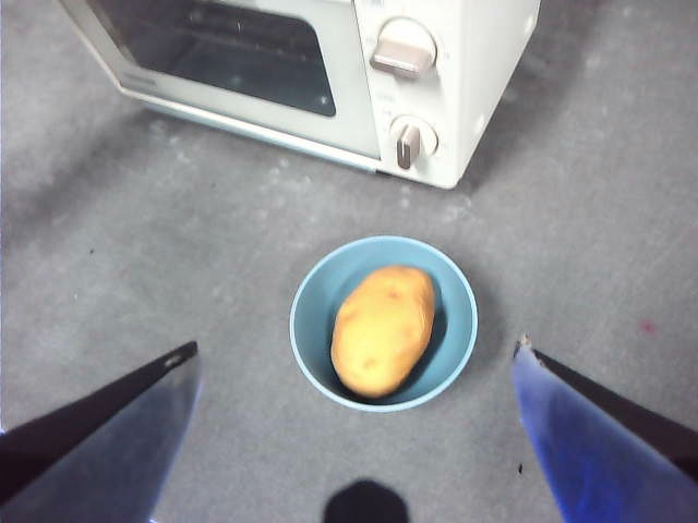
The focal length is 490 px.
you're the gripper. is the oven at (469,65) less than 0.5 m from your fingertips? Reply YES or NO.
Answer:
YES
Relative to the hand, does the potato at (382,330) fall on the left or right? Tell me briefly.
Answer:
Should be right.
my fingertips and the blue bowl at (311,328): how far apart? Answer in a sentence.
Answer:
It's 0.21 m.
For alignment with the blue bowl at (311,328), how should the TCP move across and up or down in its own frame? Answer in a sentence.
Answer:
The gripper should go 0.03 m left and 0.10 m down.
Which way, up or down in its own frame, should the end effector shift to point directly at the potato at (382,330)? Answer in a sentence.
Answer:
For pointing at the potato at (382,330), the required vertical shift in the gripper's own frame is down.
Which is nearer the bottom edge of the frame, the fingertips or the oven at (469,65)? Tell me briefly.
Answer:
The fingertips are nearer the bottom of the frame than the oven at (469,65).
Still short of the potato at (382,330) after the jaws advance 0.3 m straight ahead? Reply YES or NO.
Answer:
NO
